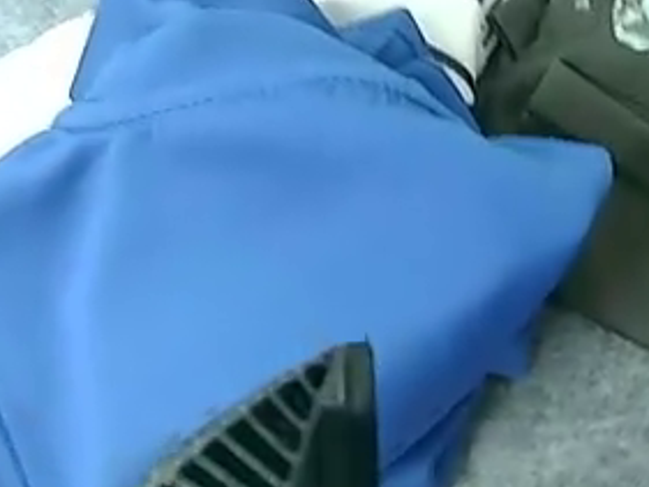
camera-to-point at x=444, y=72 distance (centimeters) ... 29.9
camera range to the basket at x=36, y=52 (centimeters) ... not visible
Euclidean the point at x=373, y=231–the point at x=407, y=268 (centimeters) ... 1.1
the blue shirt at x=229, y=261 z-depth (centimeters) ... 21.8
